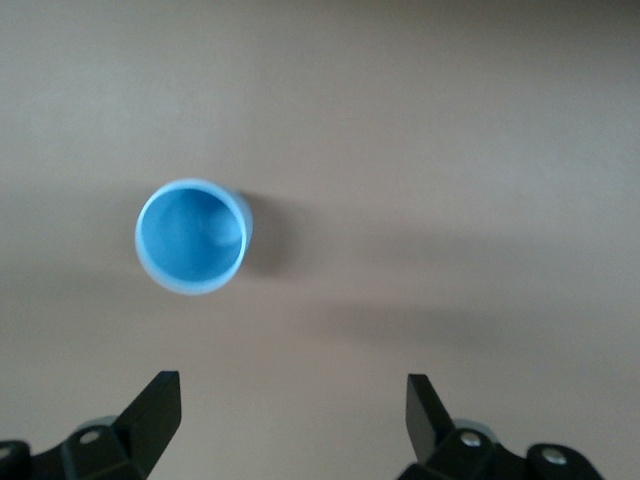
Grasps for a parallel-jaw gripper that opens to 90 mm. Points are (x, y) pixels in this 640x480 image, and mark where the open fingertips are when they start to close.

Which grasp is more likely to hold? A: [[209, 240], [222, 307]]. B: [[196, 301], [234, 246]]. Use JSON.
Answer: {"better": "A", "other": "slips"}

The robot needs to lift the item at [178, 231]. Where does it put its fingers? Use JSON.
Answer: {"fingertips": [[170, 180], [232, 279]]}

